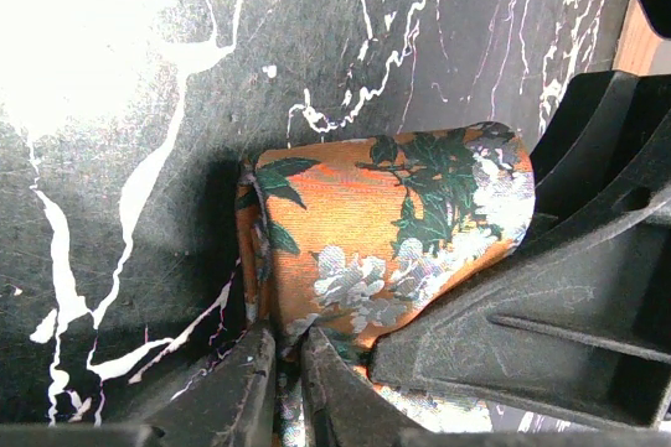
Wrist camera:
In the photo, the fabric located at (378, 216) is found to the right of the gripper.
